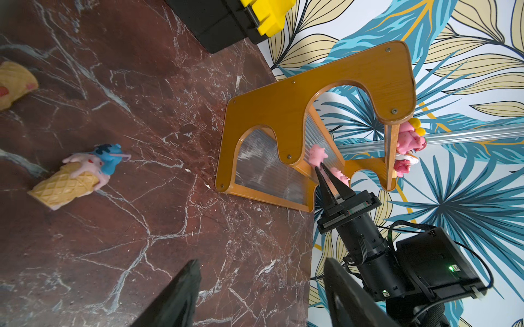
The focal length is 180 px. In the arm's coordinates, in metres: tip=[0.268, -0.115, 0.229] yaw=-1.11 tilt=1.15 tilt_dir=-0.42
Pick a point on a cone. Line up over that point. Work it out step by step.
Cone: pixel (55, 191)
Going straight down, the gripper lands at: (92, 228)
Offset right in the picture ~ -0.037 m
Offset up in the picture ~ 0.037 m
Picture right, in the arm's axes = (cos(yaw), sin(yaw)) = (cos(-1.11), sin(-1.11)) = (0.445, -0.896)
Picture up, in the arm's axes = (-sin(yaw), cos(yaw)) = (0.896, 0.445)
Move = offset right * picture right + offset up * picture up = -0.037 * (0.445, -0.896) + 0.037 * (0.896, 0.445) = (0.017, 0.050) m
Target = tip + move = (0.268, -0.115) + (0.017, 0.050) = (0.285, -0.065) m
Distance to move = sqrt(0.017**2 + 0.050**2) = 0.053 m
Lined up already (within 0.02 m)? 0.053 >= 0.02, so no
